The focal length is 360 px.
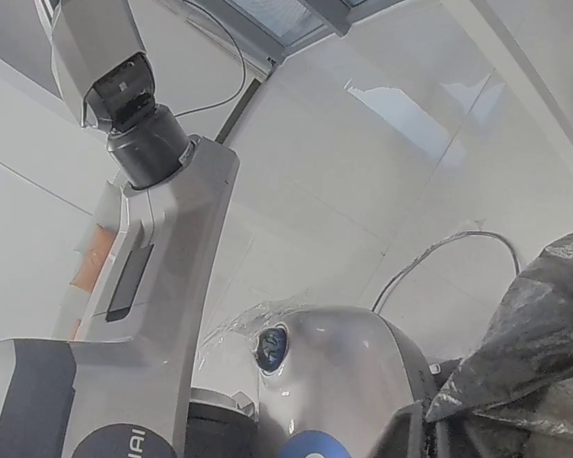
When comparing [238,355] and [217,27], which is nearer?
[238,355]

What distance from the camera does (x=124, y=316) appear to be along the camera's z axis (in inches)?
12.59

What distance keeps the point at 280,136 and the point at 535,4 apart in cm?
137.3

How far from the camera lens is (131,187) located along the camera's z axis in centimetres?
43.5

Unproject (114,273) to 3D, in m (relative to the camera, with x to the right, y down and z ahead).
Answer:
(-0.176, 0.043, 0.373)

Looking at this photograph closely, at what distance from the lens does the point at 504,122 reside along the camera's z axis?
1.805ft

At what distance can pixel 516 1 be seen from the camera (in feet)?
2.210

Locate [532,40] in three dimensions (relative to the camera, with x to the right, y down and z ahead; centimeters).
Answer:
(48.0, -40.3, 56.8)

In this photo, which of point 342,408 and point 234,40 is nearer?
point 342,408

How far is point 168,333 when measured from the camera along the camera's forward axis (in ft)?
0.970

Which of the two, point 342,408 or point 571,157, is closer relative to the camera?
point 342,408

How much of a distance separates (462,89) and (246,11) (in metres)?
2.607

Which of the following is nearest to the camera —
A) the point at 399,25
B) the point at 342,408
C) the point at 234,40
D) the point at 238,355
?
the point at 342,408

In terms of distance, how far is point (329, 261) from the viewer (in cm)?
87.1

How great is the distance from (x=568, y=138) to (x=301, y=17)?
7.831ft

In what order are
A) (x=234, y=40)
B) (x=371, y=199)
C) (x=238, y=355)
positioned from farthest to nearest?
(x=234, y=40) → (x=371, y=199) → (x=238, y=355)

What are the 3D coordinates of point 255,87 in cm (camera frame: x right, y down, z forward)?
(-34.3, -133.2, 342.4)

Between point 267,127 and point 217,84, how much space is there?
142.4 centimetres

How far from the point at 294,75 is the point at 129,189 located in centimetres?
221.5

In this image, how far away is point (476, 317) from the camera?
44.4 centimetres

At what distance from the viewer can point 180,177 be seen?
0.406 m

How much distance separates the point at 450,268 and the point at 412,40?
35.75 inches

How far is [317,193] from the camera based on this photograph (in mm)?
1126
